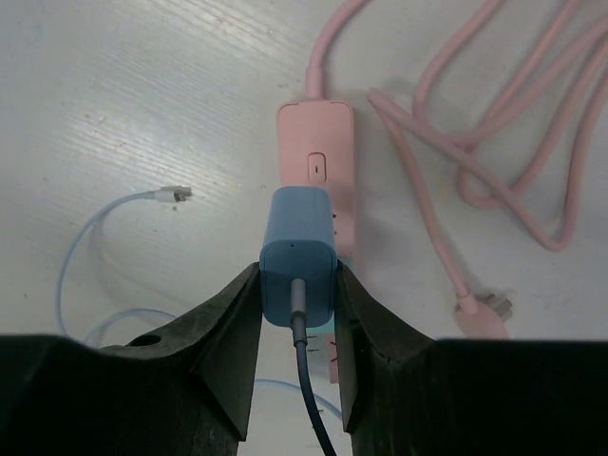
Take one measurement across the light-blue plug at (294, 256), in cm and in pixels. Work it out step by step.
Real size ≈ 2.7 cm
Edges: (260, 256), (336, 256)
Size in pixels = 336 - 260 = 76 px
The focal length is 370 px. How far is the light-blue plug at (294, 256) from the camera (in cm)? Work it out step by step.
Distance from the camera = focal length × real size / size in pixels = 370 × 2.7 / 76 = 13.1 cm
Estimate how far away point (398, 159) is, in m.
0.247
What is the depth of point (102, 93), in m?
0.231
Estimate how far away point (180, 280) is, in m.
0.279
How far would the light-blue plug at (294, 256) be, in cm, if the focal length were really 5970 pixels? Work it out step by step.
Distance from the camera = focal length × real size / size in pixels = 5970 × 2.7 / 76 = 212.1 cm
